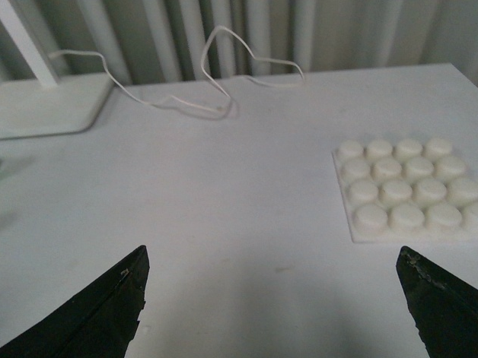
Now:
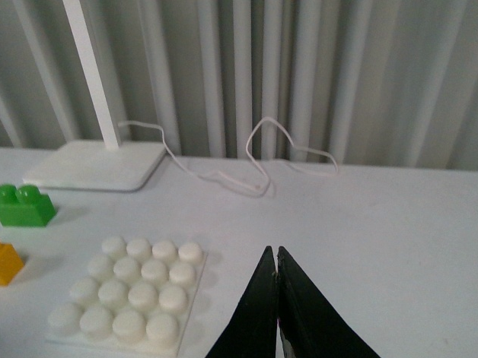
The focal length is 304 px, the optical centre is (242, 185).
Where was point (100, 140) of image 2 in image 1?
[33, 78]
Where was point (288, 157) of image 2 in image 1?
[250, 72]
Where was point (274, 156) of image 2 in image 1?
[234, 73]
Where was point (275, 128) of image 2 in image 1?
[231, 38]
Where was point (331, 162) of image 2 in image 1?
[297, 71]
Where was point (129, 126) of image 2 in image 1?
[63, 57]
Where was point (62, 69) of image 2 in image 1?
out of view
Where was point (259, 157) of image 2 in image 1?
[219, 76]
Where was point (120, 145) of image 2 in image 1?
[58, 81]
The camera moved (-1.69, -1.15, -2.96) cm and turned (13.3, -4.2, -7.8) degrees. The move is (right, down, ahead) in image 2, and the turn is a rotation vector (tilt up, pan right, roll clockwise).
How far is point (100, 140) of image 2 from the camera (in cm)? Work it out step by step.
Match in image 1: (33, 78)
Lens distortion: small
Corrected for the turn = (33, 78) rotated by (-13.3, 4.2, 7.8) degrees = (85, 132)
Shift in x = 85 - 100 = -15 px
Pixels from centre = 85 - 242 = -157 px
Depth = (focal length · move right - pixels from centre · move ahead) / shift = (304 · (-1.69) - (-157) · (-2.96)) / (-15) = (-513.76 - 464.72) / (-15) = -978.48 / (-15) = 65.2 cm
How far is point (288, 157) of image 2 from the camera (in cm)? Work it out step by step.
Match in image 1: (250, 72)
Lens distortion: small
Corrected for the turn = (250, 72) rotated by (-13.3, 4.2, 7.8) degrees = (281, 150)
Shift in x = 281 - 288 = -7 px, too small to triangulate
Depth ≈ 60.1 cm
